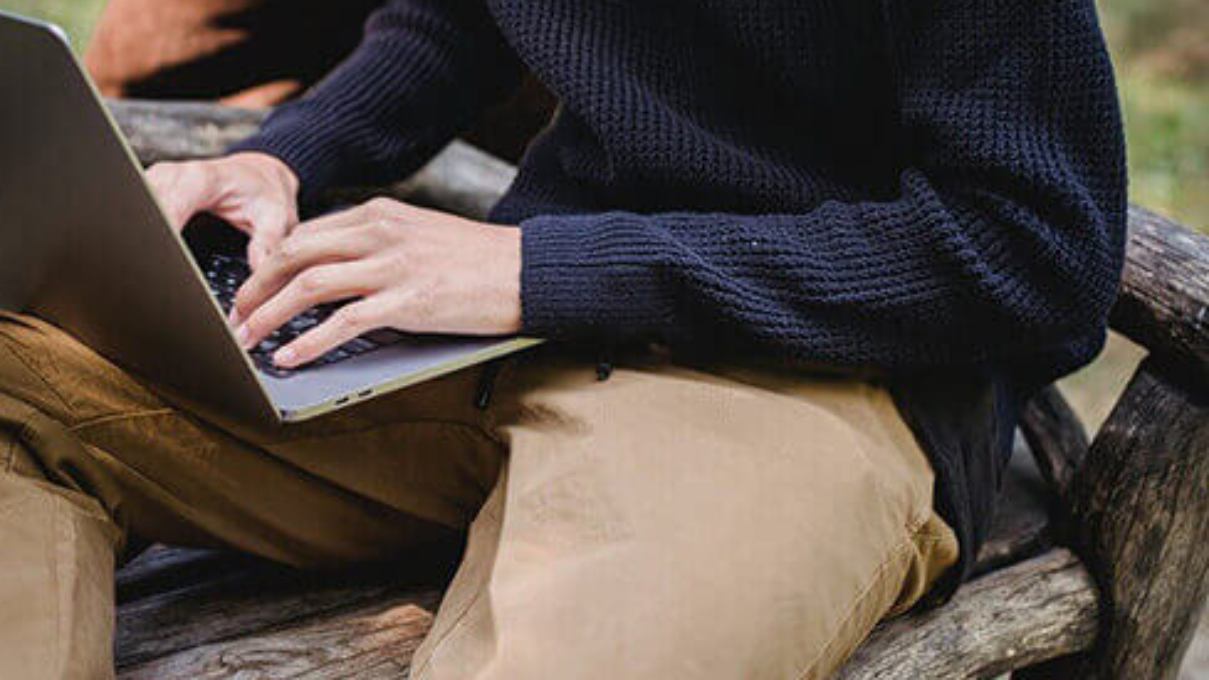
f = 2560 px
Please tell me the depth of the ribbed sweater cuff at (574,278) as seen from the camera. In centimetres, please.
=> 121.1 centimetres
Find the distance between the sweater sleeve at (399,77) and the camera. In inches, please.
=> 57.8 inches
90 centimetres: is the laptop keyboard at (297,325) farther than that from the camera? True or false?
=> true
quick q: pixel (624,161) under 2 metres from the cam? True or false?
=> true
